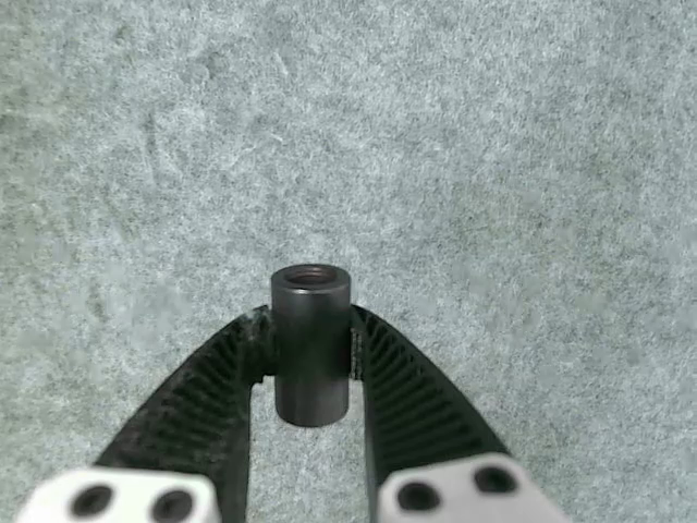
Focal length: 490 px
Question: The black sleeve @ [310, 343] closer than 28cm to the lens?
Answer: yes

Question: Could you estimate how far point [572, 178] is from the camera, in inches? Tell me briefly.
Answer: Point [572, 178] is at a depth of 8.8in.

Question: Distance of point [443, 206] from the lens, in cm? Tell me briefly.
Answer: The estimated depth of point [443, 206] from the camera is 21.6cm.

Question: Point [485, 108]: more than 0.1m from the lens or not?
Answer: yes

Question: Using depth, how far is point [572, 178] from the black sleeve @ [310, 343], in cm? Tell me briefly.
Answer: As the crow flies, point [572, 178] to the black sleeve @ [310, 343] is 15.9cm.

